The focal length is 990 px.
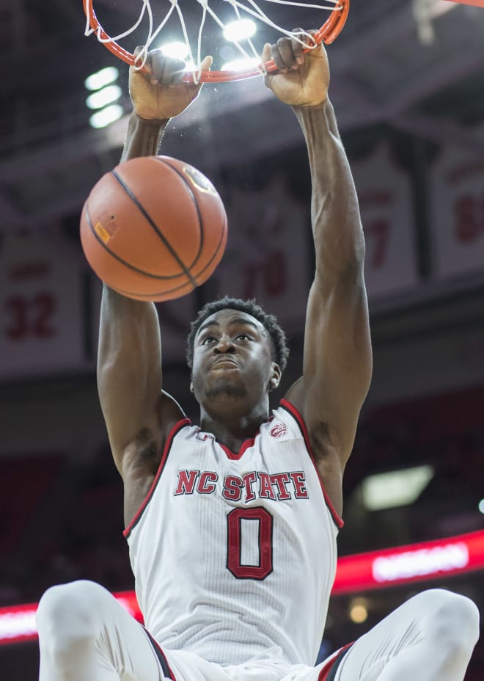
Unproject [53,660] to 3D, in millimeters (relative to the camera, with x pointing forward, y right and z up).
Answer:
(2221, -423, -716)

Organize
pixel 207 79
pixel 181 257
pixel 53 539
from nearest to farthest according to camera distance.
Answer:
1. pixel 181 257
2. pixel 207 79
3. pixel 53 539

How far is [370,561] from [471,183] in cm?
438

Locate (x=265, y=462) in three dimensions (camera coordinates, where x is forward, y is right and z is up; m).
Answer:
(3.21, 0.08, -0.40)

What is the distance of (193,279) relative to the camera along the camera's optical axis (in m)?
3.10

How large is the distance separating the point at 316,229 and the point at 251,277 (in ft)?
26.1

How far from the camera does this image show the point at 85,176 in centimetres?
1102

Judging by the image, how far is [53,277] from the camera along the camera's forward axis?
11.8 metres

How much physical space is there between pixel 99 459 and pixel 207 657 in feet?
32.1

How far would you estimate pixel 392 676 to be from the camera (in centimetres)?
228

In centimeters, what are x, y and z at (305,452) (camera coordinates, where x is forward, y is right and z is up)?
(327, 21, -37)

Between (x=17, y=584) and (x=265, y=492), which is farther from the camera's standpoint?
(x=17, y=584)

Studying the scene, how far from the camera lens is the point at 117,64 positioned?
13.8 ft

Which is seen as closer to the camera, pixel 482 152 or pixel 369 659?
pixel 369 659

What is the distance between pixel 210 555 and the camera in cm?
296

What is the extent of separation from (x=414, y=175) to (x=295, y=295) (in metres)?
1.89

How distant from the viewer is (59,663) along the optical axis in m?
2.21

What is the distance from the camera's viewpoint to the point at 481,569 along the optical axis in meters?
8.46

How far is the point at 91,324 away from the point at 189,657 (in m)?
9.27

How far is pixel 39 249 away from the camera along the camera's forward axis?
11.8m

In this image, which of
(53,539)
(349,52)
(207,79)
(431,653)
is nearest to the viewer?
(431,653)

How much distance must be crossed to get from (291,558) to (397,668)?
2.47 ft

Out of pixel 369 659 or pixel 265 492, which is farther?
pixel 265 492
